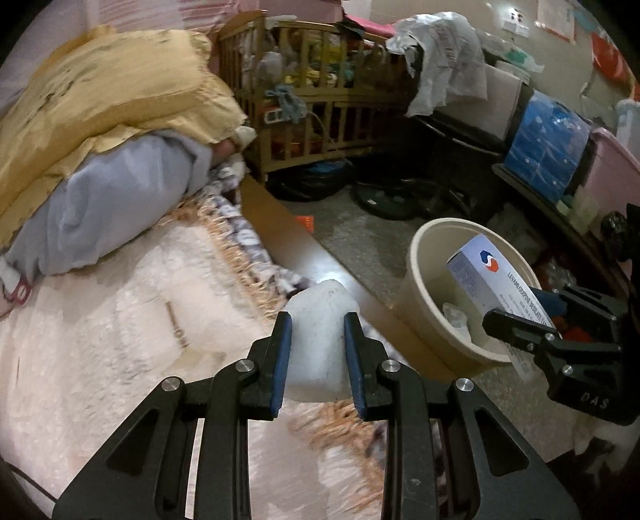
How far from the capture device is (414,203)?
3.870ft

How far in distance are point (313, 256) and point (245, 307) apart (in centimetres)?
10.9

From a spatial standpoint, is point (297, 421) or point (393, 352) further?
point (393, 352)

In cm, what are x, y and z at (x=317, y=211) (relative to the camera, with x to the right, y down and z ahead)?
(0.5, -23.1, 112.2)

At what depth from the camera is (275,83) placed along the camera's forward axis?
69.0 cm

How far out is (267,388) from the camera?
0.070 metres

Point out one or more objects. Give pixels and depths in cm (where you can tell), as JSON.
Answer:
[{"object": "bucket", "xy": [423, 280]}, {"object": "blue pack", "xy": [548, 144]}, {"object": "box", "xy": [487, 275], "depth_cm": 13.1}, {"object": "yellow pillow", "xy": [100, 100]}, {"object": "wooden crib", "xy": [312, 100], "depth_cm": 82.0}, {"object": "white plastic bottle", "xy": [320, 340], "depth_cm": 10.8}]

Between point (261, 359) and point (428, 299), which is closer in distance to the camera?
point (261, 359)

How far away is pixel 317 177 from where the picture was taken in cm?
107.0

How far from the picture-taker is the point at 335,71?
773 mm

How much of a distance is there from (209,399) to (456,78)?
1.161 metres

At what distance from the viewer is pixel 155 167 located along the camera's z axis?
0.854 ft

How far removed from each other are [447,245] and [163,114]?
511 millimetres

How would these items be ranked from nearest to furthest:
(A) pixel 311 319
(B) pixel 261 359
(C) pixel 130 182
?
(B) pixel 261 359 → (A) pixel 311 319 → (C) pixel 130 182

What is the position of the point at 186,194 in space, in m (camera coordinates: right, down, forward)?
(-0.194, -0.101, 0.323)

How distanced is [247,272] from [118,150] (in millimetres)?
240

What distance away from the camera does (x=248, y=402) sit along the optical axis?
66 mm

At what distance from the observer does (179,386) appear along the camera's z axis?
64mm
